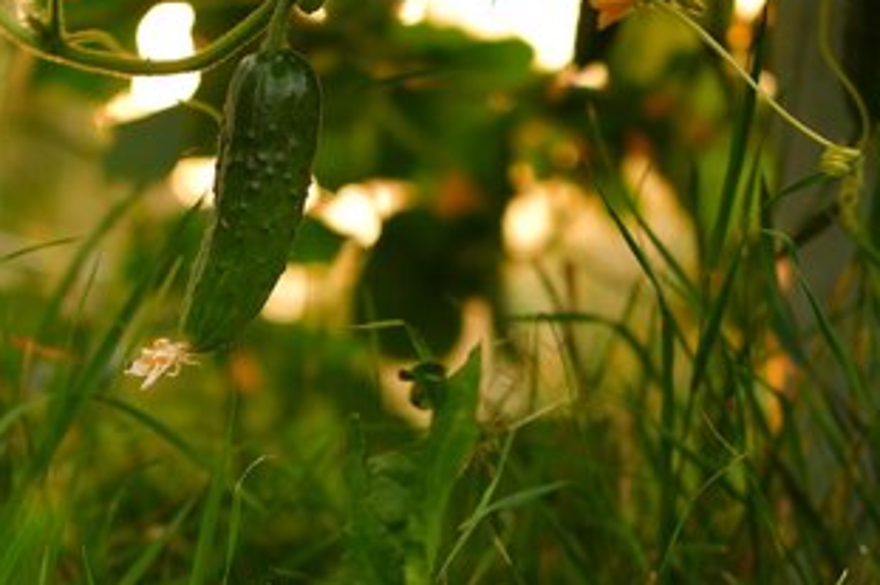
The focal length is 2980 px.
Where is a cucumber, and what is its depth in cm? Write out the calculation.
Location: (253, 193)
Edge pixels: (213, 349), (290, 49)
Size in the image = sqrt((290 - 213)^2 + (349 - 49)^2) = 310 px
Real size ≈ 9.1 cm
Depth = focal length * real size / size in the image = 2980 * 9.1 / 310 = 87.5 cm
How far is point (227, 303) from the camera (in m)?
0.883
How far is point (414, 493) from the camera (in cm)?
86.5
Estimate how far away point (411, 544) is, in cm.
86.2
